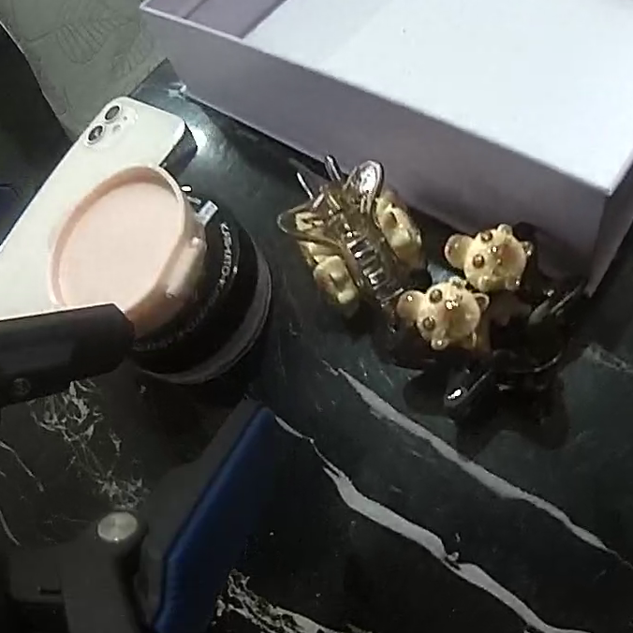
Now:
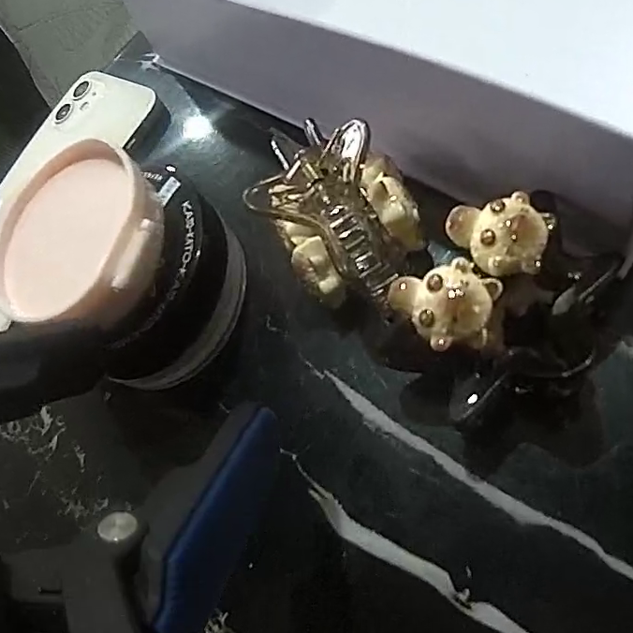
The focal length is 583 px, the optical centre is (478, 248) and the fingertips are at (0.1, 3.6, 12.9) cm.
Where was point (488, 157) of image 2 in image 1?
[481, 196]
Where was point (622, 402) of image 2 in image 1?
[586, 398]
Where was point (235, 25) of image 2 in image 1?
[261, 68]
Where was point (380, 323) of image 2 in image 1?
[387, 330]
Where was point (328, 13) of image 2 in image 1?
[339, 55]
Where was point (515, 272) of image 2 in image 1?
[499, 289]
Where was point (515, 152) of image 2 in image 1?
[503, 192]
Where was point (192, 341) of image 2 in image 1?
[224, 343]
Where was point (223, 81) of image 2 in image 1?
[248, 115]
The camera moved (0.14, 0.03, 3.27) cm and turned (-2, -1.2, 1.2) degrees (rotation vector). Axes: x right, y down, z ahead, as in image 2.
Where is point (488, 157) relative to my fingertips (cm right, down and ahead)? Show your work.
Same point in image 1: (481, 196)
Lens distortion: too large to triangulate
Depth by eye ≈ 14.9 cm
Right of the camera = (x − centre x) × depth / focal length = (488 − 478) × 14.9 / 583 = 0.3 cm
Down from the camera = (y − centre y) × depth / focal length = (157 − 248) × 14.9 / 583 = -2.3 cm
From the fingertips = (right, down, depth) − fingertips = (0.3, -2.3, 14.9) − (0.1, 3.6, 12.9) = (0.2, -5.9, 2.0) cm
Is that point where the fingertips would close? no
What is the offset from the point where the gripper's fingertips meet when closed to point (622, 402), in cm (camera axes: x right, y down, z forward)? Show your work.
Same point in image 1: (586, 398)
Lens distortion: small
Corrected for the turn = (586, 398) rotated by (2, 1.2, -1.2) degrees = (601, 375)
Shift in y = 375 − 402 = -27 px
Pixels from centre = 375 − 248 = 127 px
Depth = (focal length × move down − pixels from centre × move ahead) / shift = (583 × 0.03 − 127 × 3.27) / (-27) = (17.49 − 415.29) / (-27) = -397.8 / (-27) = 14.7 cm
Right of the camera ≈ 3.8 cm
Down from the camera ≈ 4.1 cm
From the fingertips = (right, down, depth) − fingertips = (3.8, 4.1, 14.7) − (0.1, 3.6, 12.9) = (3.7, 0.5, 1.8) cm
Is that point where the fingertips would close? no
